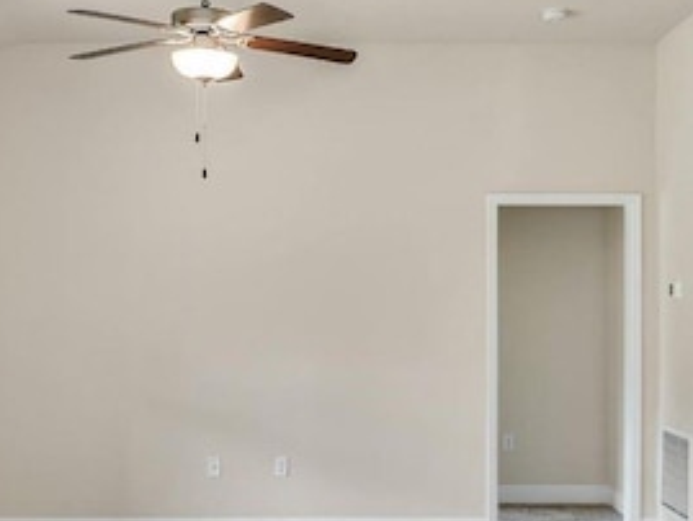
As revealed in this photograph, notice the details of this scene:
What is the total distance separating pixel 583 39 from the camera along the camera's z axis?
218 inches

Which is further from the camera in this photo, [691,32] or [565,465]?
[565,465]

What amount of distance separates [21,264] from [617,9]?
3.69 metres

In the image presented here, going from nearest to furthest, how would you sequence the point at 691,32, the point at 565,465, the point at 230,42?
the point at 230,42 < the point at 691,32 < the point at 565,465

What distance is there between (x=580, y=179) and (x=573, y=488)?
2.32 metres

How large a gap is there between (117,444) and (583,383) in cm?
327

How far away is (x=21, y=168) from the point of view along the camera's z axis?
5616 mm

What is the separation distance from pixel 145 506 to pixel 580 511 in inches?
115

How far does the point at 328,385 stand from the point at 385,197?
1.19 meters

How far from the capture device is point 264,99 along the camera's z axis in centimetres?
563

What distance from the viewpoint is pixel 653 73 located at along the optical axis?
5.64 m

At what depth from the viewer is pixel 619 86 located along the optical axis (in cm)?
564

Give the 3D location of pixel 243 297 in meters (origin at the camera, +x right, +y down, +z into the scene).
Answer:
(-0.62, 0.23, 5.59)

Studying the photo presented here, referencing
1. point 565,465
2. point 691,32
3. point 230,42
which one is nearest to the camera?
point 230,42

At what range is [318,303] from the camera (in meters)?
5.59

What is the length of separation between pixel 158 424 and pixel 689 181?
3363 millimetres

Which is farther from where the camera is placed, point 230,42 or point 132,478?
point 132,478

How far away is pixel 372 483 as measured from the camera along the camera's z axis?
18.2 ft

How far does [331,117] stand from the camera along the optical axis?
5635mm

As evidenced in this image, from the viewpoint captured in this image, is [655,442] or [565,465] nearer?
[655,442]

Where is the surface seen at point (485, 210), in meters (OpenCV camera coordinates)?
(0.84, -0.30, 5.62)

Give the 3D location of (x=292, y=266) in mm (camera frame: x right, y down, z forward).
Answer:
(-326, 45, 5595)

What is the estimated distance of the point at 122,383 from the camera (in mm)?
5572
